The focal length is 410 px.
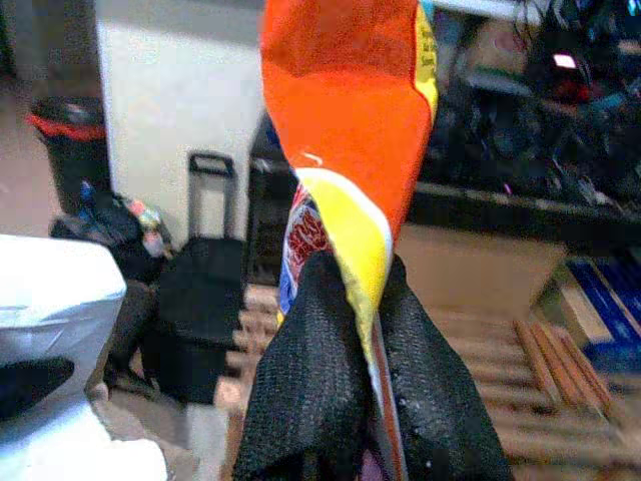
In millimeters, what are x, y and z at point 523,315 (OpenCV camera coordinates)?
(425, 165, 840)

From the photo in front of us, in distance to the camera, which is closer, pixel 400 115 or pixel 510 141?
pixel 400 115

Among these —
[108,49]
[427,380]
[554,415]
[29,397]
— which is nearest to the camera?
[427,380]

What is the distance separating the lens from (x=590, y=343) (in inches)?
30.54

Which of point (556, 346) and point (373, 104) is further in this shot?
point (556, 346)

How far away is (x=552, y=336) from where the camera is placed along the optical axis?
705 mm

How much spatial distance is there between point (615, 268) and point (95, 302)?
3.483 ft

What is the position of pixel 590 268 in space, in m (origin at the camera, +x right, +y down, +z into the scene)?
(0.619, 0.073, 0.917)

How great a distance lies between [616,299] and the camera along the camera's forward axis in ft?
2.805

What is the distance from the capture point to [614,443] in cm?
54.4

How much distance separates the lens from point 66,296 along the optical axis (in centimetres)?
26.5

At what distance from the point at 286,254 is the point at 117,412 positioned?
24.5cm

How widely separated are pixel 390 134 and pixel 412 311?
3.8cm

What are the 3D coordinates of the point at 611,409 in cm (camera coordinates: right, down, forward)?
(42.0, 24.9, 57.9)

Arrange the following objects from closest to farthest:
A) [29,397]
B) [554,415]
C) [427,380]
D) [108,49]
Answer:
[427,380]
[29,397]
[554,415]
[108,49]

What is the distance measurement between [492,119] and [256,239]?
582 mm

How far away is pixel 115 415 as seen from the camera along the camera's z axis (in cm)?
28.9

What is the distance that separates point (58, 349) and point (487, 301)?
75.9 cm

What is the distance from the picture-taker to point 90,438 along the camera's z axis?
25.8cm

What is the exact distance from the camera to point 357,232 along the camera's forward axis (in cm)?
6.5

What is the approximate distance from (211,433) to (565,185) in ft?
3.091

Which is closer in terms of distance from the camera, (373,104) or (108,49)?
(373,104)

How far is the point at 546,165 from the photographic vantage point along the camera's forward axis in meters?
0.830
